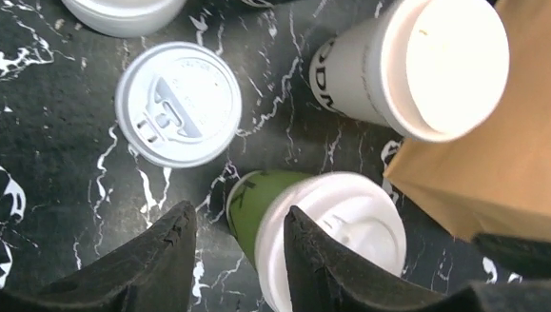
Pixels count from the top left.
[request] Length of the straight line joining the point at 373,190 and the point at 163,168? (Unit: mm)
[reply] 154 mm
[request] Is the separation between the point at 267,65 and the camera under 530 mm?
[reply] yes
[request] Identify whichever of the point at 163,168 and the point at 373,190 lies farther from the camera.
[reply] the point at 163,168
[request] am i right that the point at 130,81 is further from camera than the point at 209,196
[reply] no
